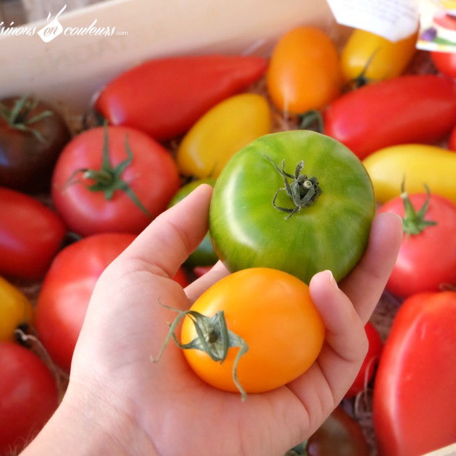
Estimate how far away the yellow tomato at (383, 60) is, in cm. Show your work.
Endpoints: (340, 54), (414, 54)
Physical span ≈ 5.5 cm
Apparent span = 414 - 340 = 74 px
Focal length ≈ 730 px
Depth = focal length × physical span / apparent span = 730 × 5.5 / 74 = 54.3 cm
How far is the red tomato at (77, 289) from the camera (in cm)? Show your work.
Endpoints: (125, 233), (59, 367)
Physical span ≈ 8.7 cm
Apparent span = √((125 - 59)² + (367 - 233)²) = 149 px
Depth = focal length × physical span / apparent span = 730 × 8.7 / 149 = 42.6 cm
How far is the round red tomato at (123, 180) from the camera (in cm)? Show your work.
Endpoints: (52, 180), (179, 180)
Physical span ≈ 8.1 cm
Apparent span = 179 - 52 = 127 px
Depth = focal length × physical span / apparent span = 730 × 8.1 / 127 = 46.6 cm
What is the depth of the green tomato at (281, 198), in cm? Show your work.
Endpoints: (209, 206), (375, 206)
Physical span ≈ 7.2 cm
Apparent span = 375 - 209 = 166 px
Depth = focal length × physical span / apparent span = 730 × 7.2 / 166 = 31.7 cm
